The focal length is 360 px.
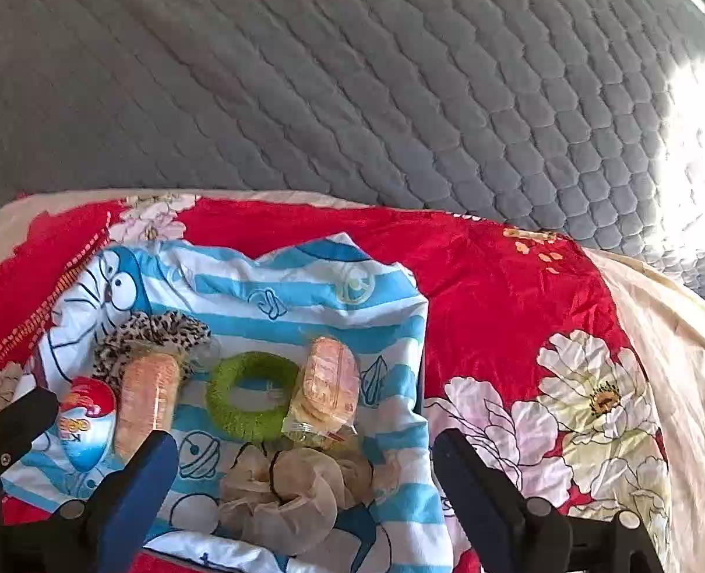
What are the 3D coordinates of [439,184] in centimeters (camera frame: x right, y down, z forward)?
(12.9, -15.0, 50.8)

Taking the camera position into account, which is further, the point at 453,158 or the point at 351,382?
the point at 453,158

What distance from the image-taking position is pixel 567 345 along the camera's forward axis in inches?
11.10

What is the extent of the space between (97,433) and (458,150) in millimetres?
522

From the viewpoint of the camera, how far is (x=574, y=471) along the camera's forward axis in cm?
20.5

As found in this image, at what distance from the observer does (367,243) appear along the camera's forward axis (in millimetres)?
350

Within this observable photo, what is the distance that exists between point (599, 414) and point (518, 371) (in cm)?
8.7

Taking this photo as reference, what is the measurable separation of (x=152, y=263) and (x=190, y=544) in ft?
0.722

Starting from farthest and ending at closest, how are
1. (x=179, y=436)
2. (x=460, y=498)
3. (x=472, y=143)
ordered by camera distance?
(x=472, y=143) → (x=179, y=436) → (x=460, y=498)

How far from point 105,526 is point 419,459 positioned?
155 millimetres

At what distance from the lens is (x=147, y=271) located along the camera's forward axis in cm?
26.9

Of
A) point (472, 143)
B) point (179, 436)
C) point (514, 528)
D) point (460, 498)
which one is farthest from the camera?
point (472, 143)

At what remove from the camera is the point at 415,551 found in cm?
13.4

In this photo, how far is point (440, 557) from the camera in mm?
132

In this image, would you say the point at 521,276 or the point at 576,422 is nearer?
the point at 576,422

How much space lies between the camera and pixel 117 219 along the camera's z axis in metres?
0.354

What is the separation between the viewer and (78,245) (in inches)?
12.57

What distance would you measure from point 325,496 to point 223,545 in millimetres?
62

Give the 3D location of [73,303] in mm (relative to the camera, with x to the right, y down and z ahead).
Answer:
(-218, 7, 224)

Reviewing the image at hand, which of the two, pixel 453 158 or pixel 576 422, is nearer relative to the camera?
pixel 576 422

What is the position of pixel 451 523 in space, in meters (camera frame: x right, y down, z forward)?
(0.066, 0.140, 0.180)

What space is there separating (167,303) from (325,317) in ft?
0.438

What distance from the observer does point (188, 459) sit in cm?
20.1
